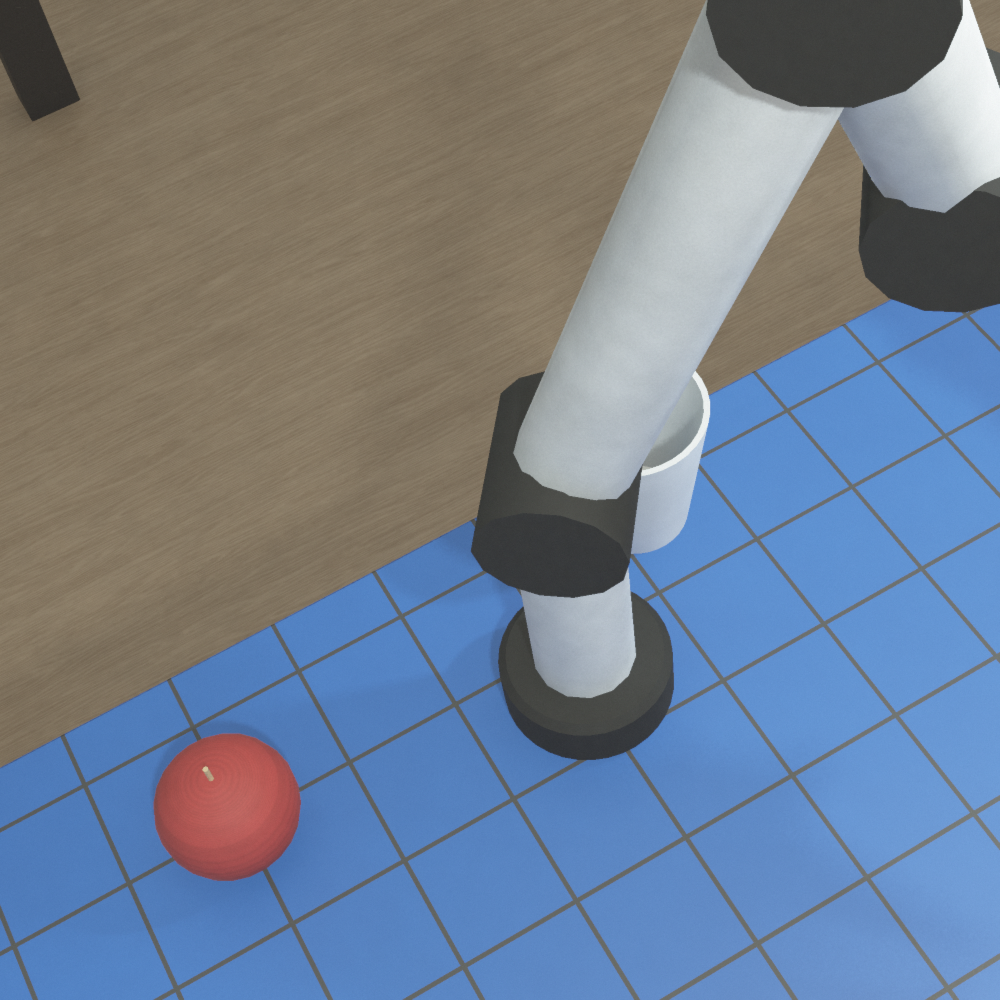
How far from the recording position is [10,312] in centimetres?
205.5

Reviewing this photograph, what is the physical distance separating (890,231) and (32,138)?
1832 millimetres

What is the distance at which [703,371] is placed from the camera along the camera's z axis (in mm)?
1895

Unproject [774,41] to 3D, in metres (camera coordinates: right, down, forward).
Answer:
(0.071, -0.119, 0.442)

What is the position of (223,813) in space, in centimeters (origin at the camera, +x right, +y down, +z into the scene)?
(-12.3, 14.0, 76.1)

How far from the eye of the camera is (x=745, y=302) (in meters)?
1.942

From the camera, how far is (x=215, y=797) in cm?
76.3

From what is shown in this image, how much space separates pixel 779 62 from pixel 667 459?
455 mm

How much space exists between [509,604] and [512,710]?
2.84 inches

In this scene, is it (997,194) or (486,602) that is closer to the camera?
(997,194)

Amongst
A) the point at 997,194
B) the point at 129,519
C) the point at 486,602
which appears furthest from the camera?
the point at 129,519

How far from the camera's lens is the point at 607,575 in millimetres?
682

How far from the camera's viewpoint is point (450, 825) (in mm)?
810

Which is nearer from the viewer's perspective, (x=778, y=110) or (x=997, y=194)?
(x=778, y=110)

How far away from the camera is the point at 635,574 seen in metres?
0.875

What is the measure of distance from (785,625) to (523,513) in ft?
0.800

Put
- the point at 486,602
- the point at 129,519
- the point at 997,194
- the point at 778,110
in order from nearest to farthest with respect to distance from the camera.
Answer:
the point at 778,110 → the point at 997,194 → the point at 486,602 → the point at 129,519

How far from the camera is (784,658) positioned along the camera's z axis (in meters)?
0.840

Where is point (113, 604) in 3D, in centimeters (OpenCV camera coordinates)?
(-40.9, 11.0, 180.9)

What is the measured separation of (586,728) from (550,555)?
0.146 meters

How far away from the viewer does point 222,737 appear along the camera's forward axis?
789 millimetres

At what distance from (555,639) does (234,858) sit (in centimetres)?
17.4
